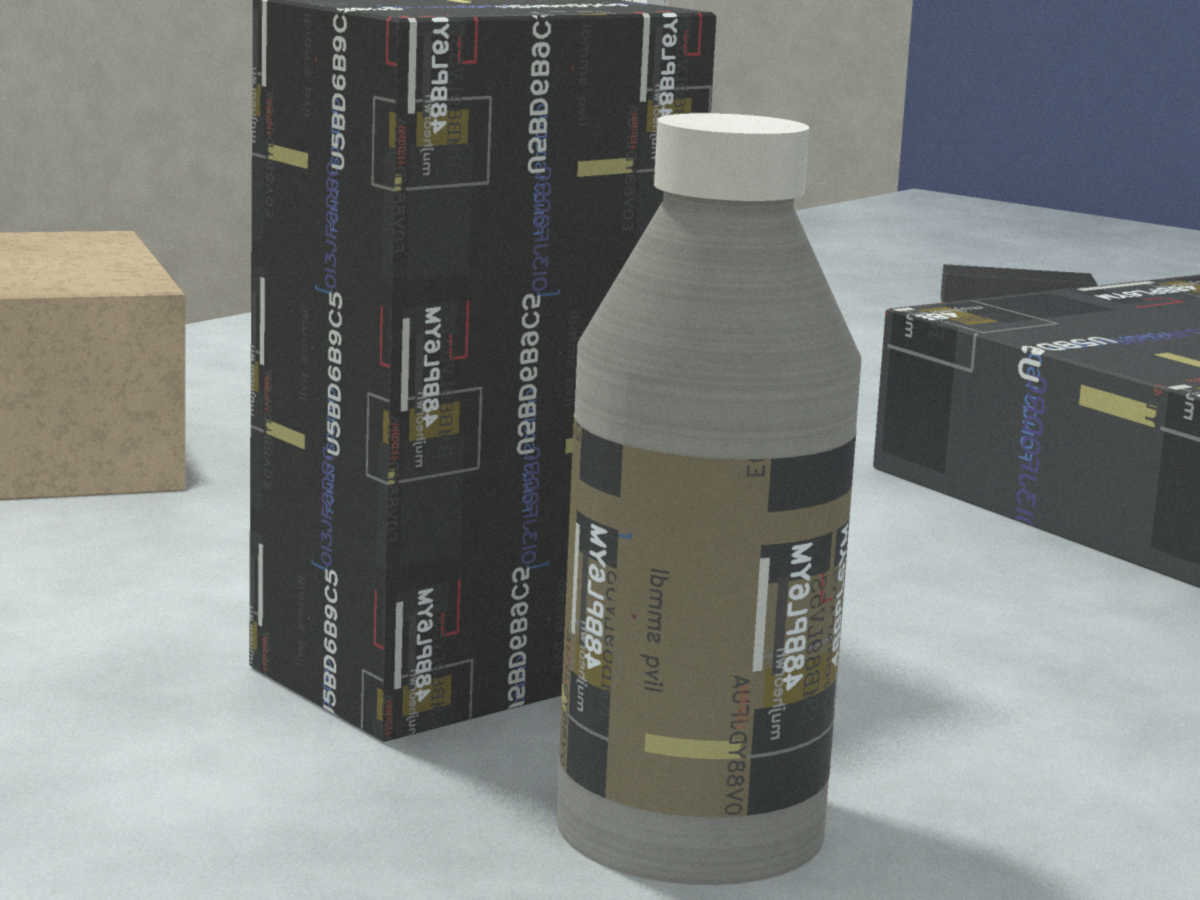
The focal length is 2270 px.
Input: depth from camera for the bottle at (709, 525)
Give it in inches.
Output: 17.4 in
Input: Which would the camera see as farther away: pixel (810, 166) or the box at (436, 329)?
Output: Pixel (810, 166)
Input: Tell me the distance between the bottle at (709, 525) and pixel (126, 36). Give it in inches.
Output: 173.9 in
